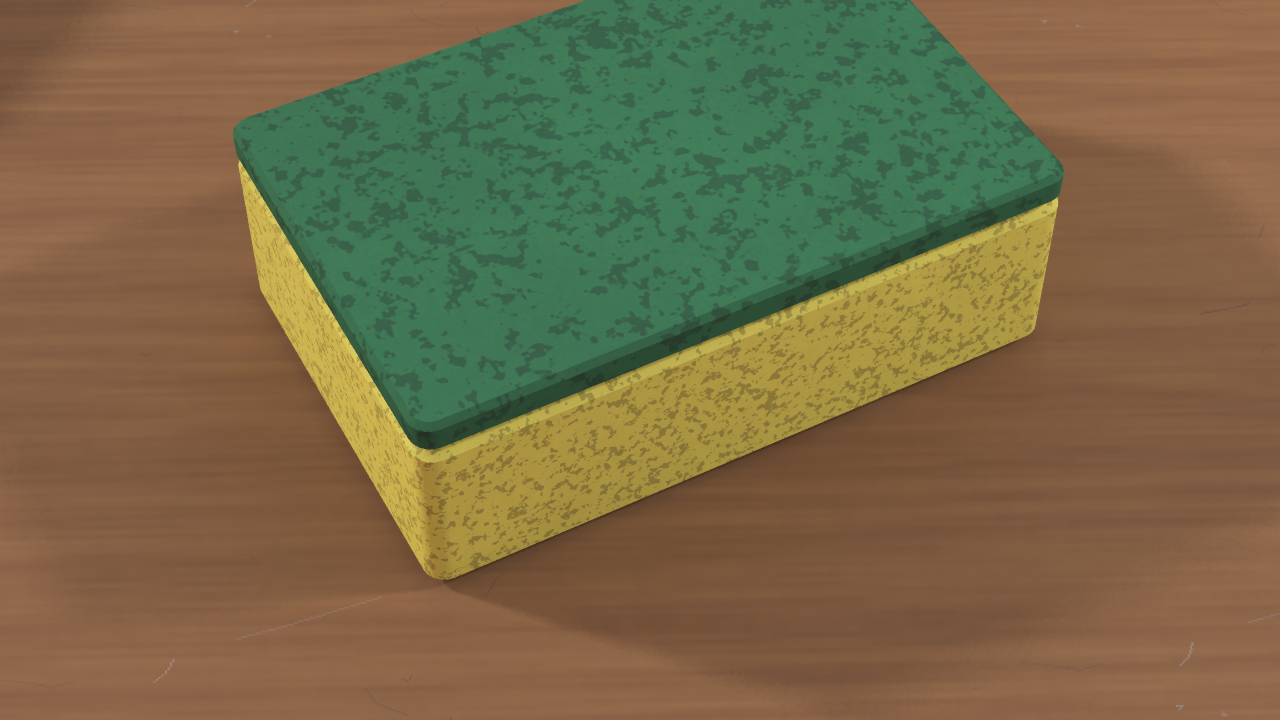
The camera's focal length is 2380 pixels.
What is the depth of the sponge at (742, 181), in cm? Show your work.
Physical size ≈ 12.0 cm
Edge pixels: (305, 366), (983, 80)
Size in the image = √((983 − 305)² + (366 − 80)²) = 736 px
Depth = focal length × physical size / size in the image = 2380 × 12.0 / 736 = 38.8 cm
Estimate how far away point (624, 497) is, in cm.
37.5
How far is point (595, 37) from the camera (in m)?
0.394
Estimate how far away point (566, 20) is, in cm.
39.7
